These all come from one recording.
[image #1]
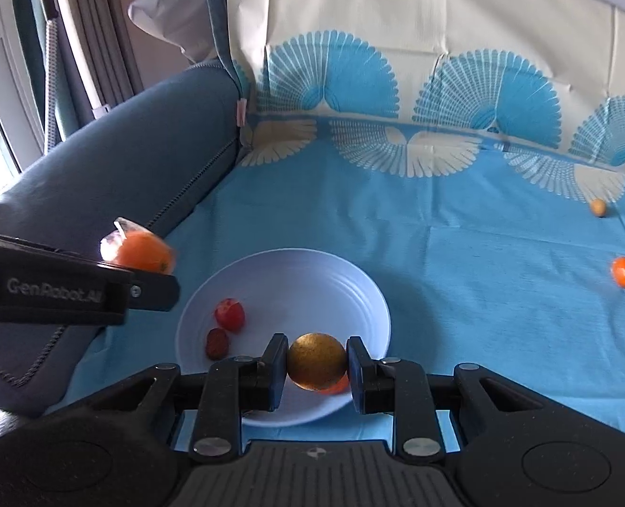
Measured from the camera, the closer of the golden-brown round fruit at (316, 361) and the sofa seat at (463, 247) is the golden-brown round fruit.
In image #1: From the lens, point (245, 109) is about 619 millimeters away.
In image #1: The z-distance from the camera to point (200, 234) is 461 millimeters.
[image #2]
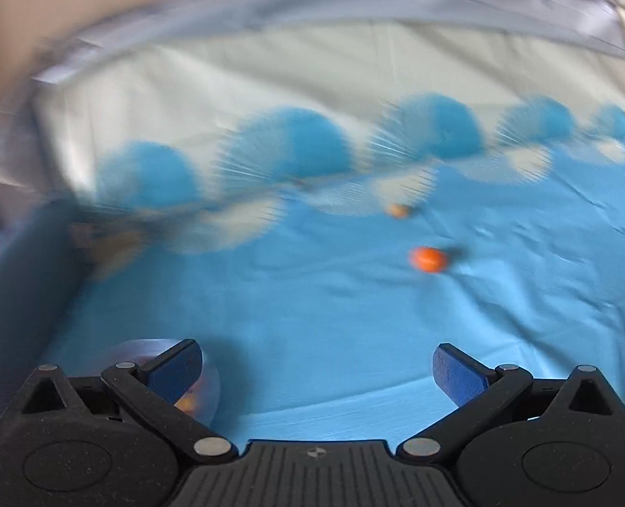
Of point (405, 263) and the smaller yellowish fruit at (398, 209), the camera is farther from the smaller yellowish fruit at (398, 209).
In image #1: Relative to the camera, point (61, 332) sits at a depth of 295 millimeters.
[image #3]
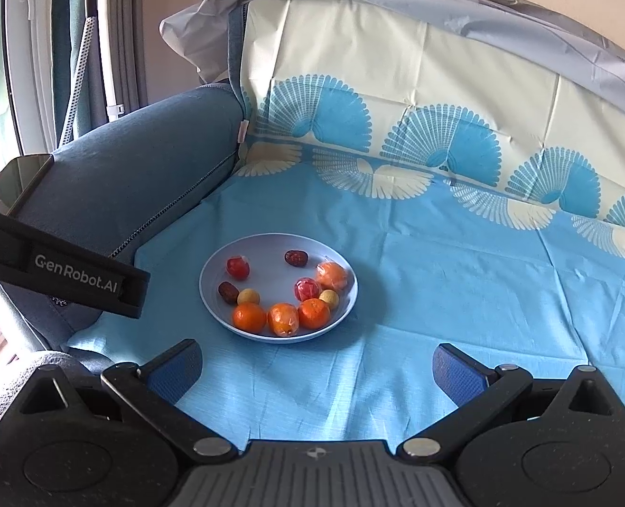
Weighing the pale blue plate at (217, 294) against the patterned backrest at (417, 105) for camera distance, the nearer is the pale blue plate.
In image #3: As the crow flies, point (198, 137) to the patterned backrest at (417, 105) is 453 millimeters.
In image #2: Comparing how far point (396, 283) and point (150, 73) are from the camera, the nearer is point (396, 283).
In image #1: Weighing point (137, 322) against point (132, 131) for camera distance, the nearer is point (137, 322).
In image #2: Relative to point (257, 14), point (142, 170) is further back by 104 millimeters.
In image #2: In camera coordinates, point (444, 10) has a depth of 555 millimeters.
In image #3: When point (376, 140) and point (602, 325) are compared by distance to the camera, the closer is point (602, 325).
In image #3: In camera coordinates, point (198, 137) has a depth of 618 millimeters.
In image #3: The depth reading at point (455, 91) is 659 millimeters.
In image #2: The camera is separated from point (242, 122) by 632 millimeters.
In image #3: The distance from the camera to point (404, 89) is 683 millimeters.
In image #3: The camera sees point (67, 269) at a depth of 99 millimeters.
